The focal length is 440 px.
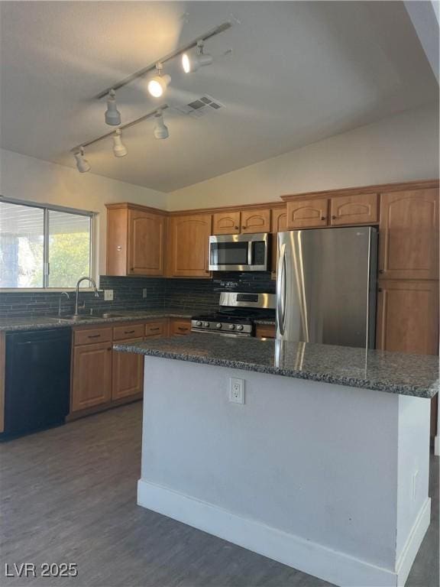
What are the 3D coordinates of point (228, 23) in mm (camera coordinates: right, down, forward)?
(51, -1562, 2521)

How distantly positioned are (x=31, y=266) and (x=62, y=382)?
1175 millimetres

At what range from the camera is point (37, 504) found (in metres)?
2.43

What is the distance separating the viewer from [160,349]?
2.22 m

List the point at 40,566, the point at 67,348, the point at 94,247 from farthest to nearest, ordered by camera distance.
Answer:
the point at 94,247 → the point at 67,348 → the point at 40,566

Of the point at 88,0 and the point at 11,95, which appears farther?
the point at 11,95

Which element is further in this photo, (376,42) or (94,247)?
(94,247)

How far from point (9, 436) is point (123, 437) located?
2.84 feet

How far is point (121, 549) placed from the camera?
6.68ft

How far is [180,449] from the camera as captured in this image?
2.31 meters

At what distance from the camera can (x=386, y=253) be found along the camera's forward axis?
358 centimetres

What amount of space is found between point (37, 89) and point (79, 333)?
1.94 m

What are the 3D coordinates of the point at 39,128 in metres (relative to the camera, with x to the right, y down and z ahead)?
(-1.45, -1.33, 3.49)

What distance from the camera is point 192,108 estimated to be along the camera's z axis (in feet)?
11.5

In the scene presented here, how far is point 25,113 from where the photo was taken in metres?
3.25

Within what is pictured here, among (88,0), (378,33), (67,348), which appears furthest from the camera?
(67,348)

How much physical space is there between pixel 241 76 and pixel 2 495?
3.10 metres

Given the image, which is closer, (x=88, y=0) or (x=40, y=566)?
(x=40, y=566)

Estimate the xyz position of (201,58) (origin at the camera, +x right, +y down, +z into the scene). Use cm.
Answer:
(-11, -133, 247)

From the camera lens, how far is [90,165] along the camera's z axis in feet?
14.3

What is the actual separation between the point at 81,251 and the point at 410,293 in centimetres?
321

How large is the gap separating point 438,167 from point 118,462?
3.53 m

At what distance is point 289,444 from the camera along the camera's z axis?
6.52 feet
